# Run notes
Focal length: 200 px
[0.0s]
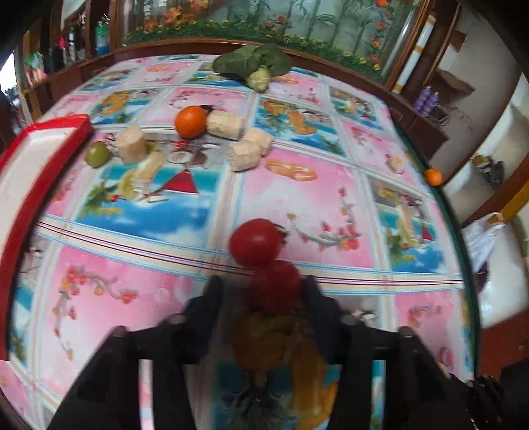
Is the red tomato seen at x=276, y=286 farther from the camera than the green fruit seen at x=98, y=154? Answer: no
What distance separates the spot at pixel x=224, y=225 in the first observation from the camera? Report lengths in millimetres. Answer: ~147 mm
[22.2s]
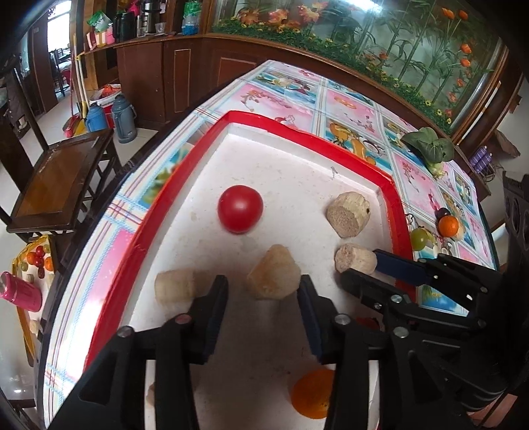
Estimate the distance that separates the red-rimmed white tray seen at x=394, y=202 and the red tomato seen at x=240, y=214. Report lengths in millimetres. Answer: ~164 mm
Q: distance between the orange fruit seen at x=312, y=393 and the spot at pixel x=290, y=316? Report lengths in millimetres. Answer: ~56 mm
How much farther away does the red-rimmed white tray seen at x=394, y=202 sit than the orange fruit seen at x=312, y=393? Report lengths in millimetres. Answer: ~103 mm
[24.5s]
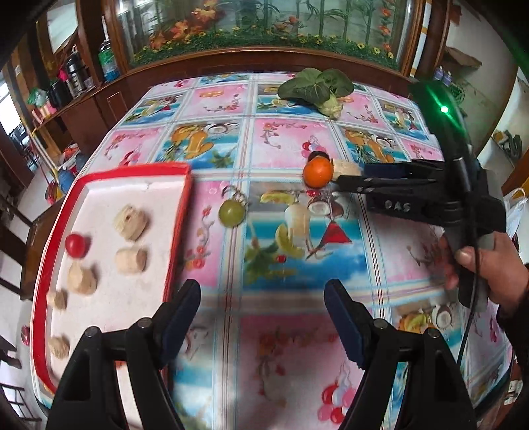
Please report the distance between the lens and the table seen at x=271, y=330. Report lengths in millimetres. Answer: ~152 mm
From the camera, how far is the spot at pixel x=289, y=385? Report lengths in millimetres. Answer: ~127 mm
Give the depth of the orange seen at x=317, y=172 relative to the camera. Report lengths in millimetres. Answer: ~201 mm
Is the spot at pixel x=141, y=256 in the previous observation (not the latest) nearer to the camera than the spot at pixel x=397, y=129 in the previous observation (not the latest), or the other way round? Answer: the spot at pixel x=141, y=256 in the previous observation (not the latest)
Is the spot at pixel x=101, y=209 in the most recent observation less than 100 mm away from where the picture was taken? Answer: no
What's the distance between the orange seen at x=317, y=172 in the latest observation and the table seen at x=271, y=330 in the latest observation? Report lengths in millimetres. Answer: ~159 mm
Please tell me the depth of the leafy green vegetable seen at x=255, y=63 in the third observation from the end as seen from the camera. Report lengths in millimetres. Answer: ~253 mm
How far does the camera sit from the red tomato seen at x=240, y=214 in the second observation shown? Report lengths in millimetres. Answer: ~129 mm
